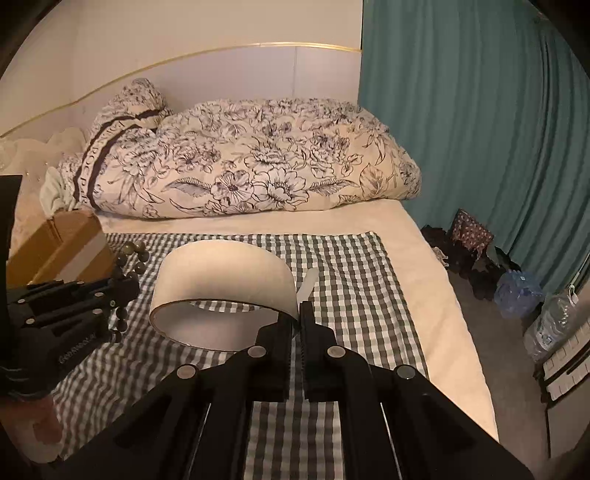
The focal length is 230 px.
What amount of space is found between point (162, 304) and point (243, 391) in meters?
0.06

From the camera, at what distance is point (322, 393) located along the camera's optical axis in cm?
6.8

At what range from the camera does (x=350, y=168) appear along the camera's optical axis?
22.03 inches

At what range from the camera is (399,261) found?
1.349 ft

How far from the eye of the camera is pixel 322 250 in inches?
17.27

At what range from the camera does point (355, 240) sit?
445 mm

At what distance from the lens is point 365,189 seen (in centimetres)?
56.4

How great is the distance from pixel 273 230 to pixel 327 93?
2.958ft

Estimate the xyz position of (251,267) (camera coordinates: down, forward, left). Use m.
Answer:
(0.009, 0.103, 0.020)

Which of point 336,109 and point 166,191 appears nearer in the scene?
point 166,191

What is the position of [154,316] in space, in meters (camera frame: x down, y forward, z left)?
(0.038, 0.106, 0.079)

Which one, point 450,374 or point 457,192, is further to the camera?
point 457,192

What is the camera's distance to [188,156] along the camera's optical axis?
504 mm

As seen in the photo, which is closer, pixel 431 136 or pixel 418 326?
pixel 418 326

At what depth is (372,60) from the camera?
2.751ft

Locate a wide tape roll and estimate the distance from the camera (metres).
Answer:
[225, 291], 0.092 metres

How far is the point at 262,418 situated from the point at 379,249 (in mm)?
349

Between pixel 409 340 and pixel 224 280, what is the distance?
0.28 metres
